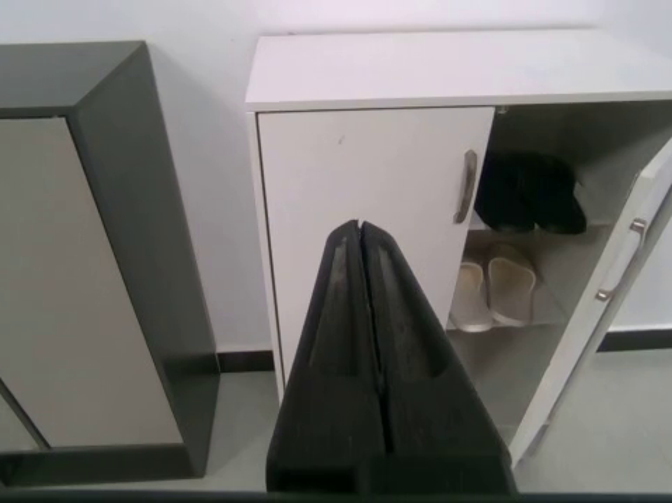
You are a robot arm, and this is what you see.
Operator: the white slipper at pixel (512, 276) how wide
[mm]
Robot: Approximately 83 millimetres.
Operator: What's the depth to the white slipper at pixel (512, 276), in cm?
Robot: I'd estimate 84.6 centimetres.
